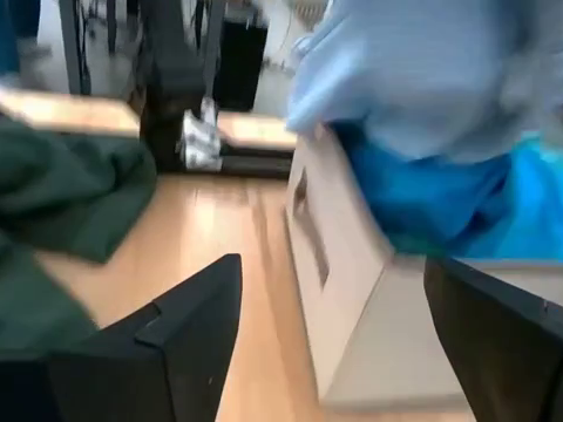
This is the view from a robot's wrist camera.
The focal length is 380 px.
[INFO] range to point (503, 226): 26 centimeters.
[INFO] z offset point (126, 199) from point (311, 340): 8 centimeters.
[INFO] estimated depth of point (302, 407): 35 centimeters.
